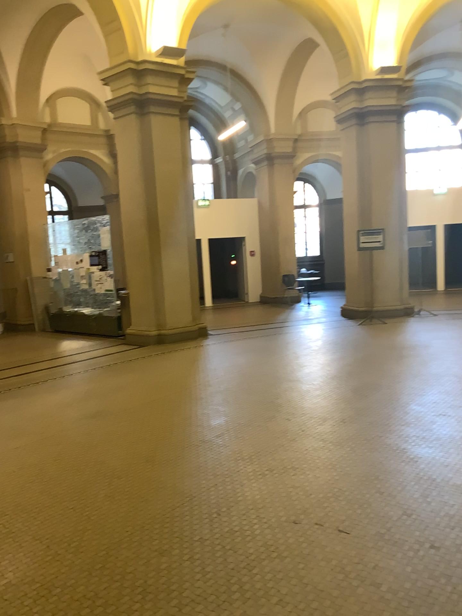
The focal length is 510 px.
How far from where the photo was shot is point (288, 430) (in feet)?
14.0

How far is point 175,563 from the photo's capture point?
256 cm

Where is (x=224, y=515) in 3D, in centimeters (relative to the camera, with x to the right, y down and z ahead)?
(-4, 125, 298)

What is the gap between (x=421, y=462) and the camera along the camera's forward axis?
11.6 ft

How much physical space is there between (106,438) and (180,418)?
0.71 m

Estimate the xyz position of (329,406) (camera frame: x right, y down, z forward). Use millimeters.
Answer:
(935, 988, 4789)

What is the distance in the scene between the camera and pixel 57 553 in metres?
2.68

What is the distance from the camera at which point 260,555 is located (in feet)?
8.44

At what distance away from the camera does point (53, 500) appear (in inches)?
129

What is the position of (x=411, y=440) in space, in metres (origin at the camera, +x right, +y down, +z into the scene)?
(1.39, 1.06, 3.90)

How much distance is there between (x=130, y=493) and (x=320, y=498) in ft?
3.97

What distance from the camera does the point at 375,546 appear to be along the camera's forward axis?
8.51 ft

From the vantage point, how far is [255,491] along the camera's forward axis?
3258 millimetres

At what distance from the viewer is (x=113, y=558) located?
2.62 metres
